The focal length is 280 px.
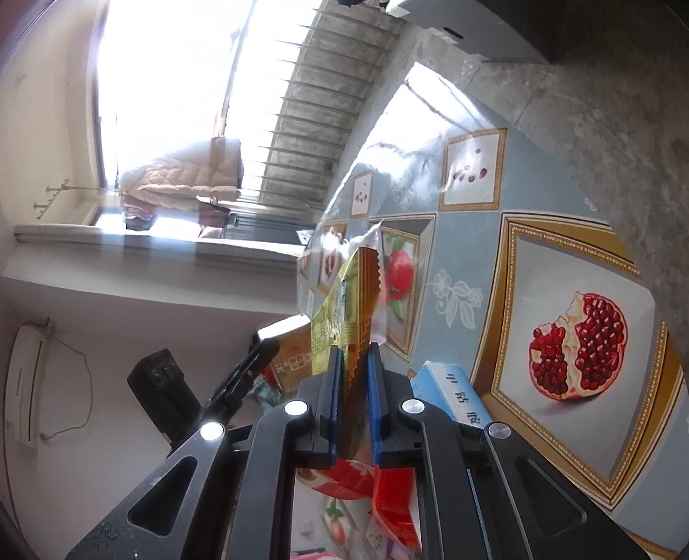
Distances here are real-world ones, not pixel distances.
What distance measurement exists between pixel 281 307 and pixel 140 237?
873mm

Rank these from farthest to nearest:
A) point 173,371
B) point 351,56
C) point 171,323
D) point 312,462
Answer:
point 351,56 > point 171,323 > point 173,371 > point 312,462

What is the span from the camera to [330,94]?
6.073ft

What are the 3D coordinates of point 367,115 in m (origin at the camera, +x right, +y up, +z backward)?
(0.146, 1.181, -1.748)

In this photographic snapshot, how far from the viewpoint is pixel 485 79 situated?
2.292 ft

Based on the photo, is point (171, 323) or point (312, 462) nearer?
point (312, 462)

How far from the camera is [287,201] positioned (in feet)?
8.685

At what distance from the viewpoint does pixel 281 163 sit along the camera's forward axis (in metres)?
2.299

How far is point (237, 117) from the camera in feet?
6.059

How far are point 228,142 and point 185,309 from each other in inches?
49.02

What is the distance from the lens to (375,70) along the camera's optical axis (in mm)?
1703

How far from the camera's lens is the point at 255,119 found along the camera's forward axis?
1.906 metres

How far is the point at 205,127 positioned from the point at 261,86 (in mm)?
555

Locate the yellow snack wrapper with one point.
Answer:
(346, 306)

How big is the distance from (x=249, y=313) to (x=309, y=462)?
1359 mm

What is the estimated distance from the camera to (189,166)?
166.9 cm

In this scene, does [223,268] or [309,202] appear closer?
[223,268]

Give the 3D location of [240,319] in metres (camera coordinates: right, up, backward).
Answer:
(-0.529, -0.199, -1.344)
